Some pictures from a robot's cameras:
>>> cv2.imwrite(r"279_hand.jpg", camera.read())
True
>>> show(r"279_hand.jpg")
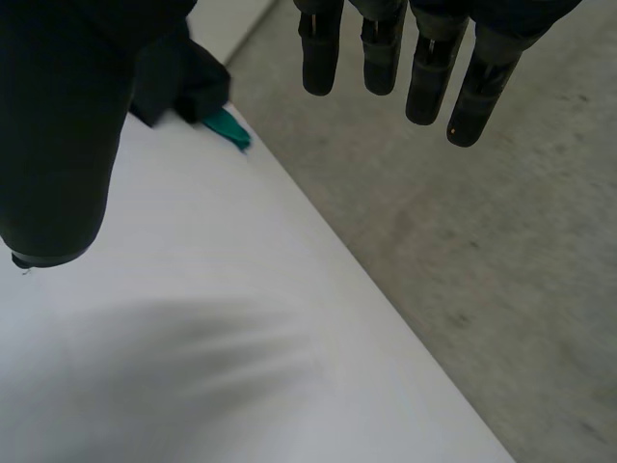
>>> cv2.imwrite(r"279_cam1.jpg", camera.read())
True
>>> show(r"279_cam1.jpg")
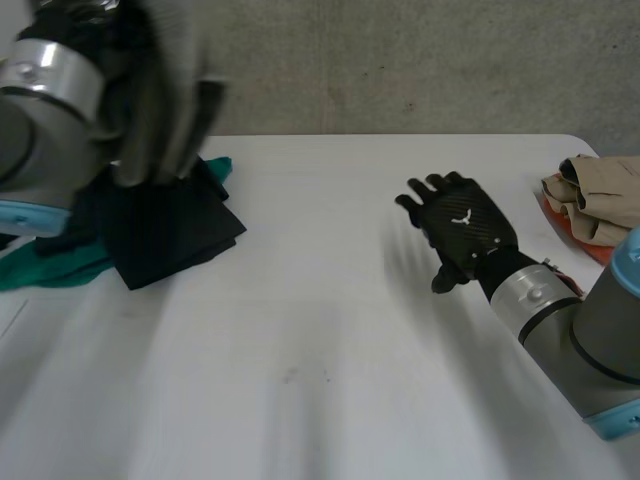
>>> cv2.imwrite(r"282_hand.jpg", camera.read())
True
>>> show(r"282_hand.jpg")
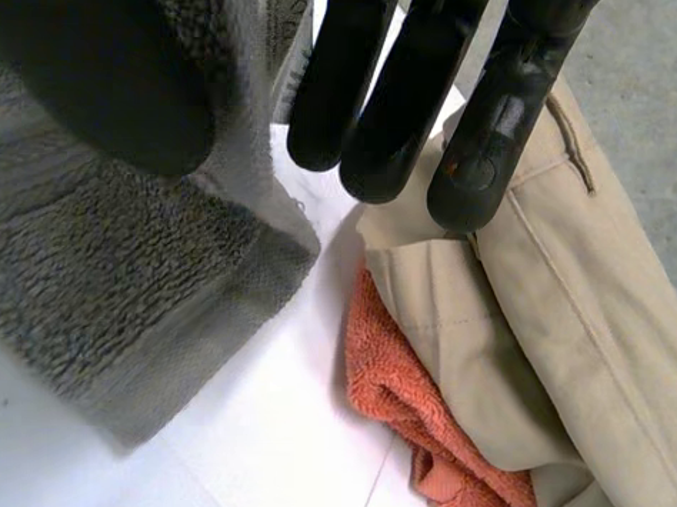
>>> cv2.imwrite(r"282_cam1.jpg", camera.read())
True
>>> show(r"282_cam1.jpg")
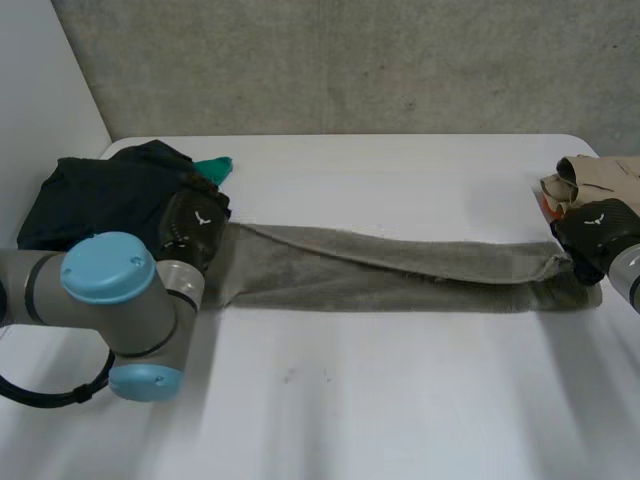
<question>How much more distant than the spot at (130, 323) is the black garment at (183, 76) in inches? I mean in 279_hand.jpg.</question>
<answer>11.6</answer>
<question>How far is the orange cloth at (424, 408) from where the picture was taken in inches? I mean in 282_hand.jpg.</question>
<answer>9.0</answer>
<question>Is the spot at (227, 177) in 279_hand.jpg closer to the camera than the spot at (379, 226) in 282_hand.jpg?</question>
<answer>No.</answer>
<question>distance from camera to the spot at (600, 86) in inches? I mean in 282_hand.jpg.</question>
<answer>22.9</answer>
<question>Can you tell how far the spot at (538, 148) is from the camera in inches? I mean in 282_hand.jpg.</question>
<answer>8.4</answer>
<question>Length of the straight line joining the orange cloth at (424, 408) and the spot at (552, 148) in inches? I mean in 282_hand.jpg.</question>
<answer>4.4</answer>
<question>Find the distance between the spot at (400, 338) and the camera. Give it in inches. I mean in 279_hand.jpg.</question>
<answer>22.0</answer>
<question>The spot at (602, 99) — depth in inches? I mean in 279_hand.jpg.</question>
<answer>21.4</answer>
